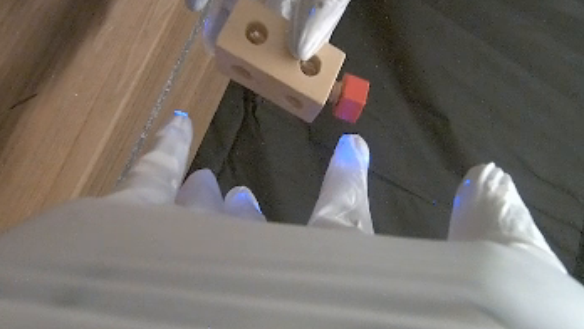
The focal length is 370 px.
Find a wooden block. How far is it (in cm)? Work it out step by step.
Pixel: (279, 59)
Edges: (221, 26), (329, 91)
Span in the image = √((329 - 221)² + (91 - 26)²) = 126 px
Actual span ≈ 6.5 cm
Distance from the camera = focal length · actual span / span in the image = 370 · 6.5 / 126 = 19.1 cm
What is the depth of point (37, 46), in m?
0.224
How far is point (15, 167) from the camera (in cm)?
24.5
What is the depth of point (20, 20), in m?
0.206
